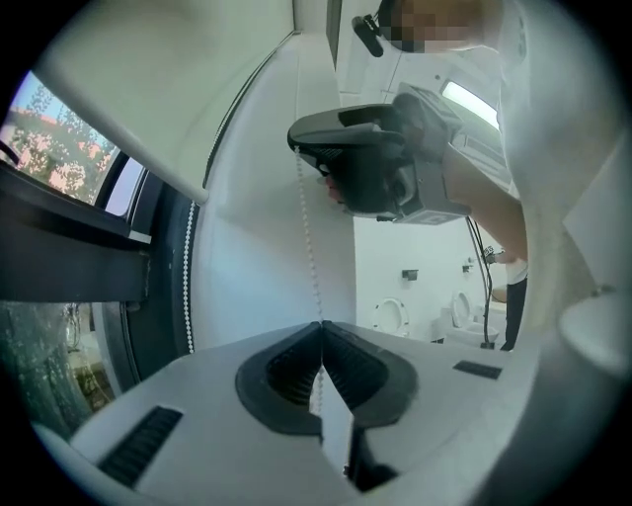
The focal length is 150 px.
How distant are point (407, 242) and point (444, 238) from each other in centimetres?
64.9

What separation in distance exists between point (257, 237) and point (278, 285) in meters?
0.07

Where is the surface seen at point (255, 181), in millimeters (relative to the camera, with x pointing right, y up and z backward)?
(-95, 107, -205)

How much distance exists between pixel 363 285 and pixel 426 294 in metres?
0.85

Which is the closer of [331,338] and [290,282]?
[331,338]

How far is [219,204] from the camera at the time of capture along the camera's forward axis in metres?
0.20

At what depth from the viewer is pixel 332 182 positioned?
154 mm

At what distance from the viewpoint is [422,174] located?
0.332 feet

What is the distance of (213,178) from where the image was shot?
203 mm

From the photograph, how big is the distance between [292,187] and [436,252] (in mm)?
2221

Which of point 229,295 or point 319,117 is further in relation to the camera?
point 229,295

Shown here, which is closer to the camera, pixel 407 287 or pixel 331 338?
pixel 331 338

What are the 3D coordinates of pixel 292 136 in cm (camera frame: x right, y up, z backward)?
(-2.2, 10.3, -11.4)

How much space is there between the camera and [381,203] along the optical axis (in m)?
0.14

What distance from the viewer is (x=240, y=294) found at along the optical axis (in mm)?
185

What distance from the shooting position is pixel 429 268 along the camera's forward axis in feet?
5.46

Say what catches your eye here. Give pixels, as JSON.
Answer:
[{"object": "chain", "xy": [308, 236]}]

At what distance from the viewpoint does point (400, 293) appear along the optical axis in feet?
5.34
